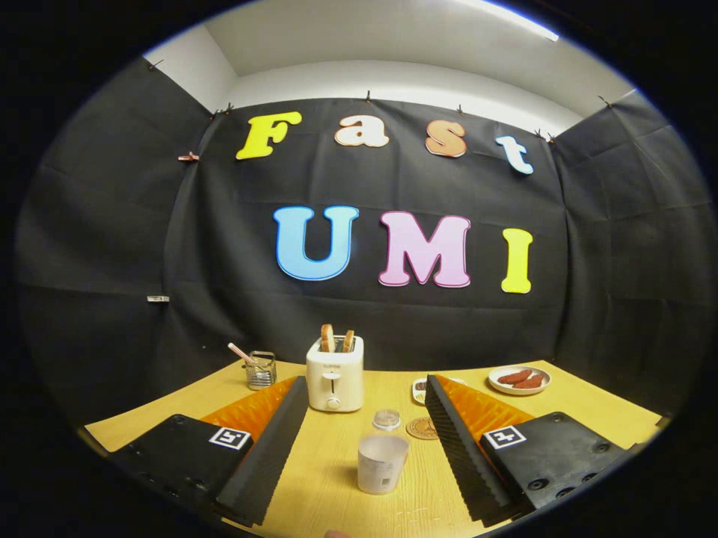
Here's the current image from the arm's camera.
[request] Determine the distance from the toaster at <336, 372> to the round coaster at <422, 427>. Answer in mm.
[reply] About 227mm.
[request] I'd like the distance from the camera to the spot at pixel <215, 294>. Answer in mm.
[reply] About 835mm.
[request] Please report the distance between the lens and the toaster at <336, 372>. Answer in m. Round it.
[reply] About 0.47m.
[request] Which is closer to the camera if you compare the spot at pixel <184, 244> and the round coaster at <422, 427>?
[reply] The round coaster at <422, 427>.
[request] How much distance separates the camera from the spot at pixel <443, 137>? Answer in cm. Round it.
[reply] About 93cm.
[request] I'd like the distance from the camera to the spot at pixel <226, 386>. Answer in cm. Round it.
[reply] About 53cm.
